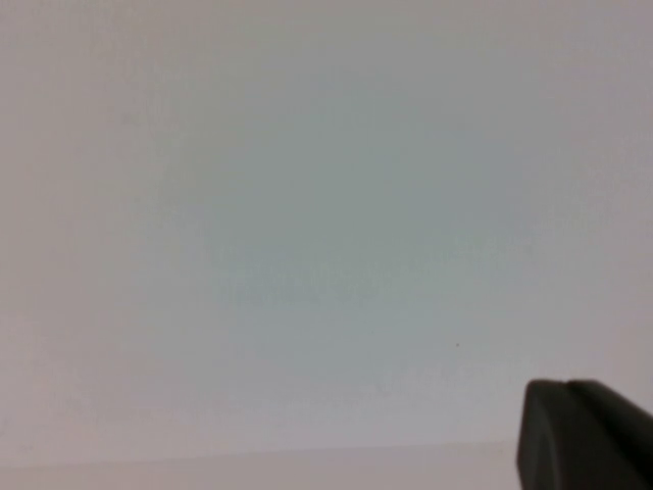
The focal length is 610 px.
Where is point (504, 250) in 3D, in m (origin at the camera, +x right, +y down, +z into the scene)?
(0.164, -0.001, 0.546)

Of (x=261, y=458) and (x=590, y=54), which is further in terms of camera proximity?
(x=261, y=458)

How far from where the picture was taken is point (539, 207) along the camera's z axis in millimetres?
536

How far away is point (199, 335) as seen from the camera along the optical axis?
22.10 inches

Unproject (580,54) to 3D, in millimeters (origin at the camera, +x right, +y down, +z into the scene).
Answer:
(211, -160, 502)

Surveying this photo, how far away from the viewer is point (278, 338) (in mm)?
565

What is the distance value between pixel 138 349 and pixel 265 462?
158 mm

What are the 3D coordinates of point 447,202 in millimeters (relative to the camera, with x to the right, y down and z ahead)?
(111, -43, 532)

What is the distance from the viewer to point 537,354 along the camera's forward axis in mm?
576

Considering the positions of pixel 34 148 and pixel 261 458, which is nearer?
pixel 34 148

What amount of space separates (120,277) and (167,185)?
3.70 inches

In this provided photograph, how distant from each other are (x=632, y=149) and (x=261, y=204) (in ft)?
1.04

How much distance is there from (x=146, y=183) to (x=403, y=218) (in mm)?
221

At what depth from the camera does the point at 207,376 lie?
57.3 cm

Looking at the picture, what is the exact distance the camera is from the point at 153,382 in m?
0.57

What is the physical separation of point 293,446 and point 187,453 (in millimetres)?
101

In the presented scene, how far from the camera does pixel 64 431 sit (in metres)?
0.58

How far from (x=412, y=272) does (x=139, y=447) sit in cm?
30.8

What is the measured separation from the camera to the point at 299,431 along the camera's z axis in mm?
591

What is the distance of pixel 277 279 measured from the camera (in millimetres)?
548
